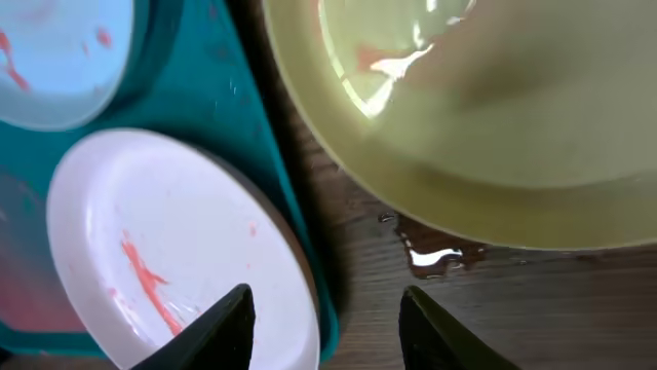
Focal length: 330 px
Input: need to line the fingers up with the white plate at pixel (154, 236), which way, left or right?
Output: I'd say left.
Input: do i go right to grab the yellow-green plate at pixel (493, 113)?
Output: Yep
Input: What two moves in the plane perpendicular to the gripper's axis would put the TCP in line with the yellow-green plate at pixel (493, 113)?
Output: Move 6.4 cm right and 4.3 cm up.
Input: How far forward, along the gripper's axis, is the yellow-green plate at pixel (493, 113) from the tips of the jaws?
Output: Close to 5.5 cm.
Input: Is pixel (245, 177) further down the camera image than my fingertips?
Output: Nope.
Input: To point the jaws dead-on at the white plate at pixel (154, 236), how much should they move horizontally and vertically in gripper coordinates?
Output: Move the gripper 10.8 cm left and 4.6 cm down.
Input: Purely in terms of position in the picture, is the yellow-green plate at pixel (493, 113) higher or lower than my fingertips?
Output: The yellow-green plate at pixel (493, 113) is higher in the picture.
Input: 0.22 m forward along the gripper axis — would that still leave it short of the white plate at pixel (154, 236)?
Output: Nope
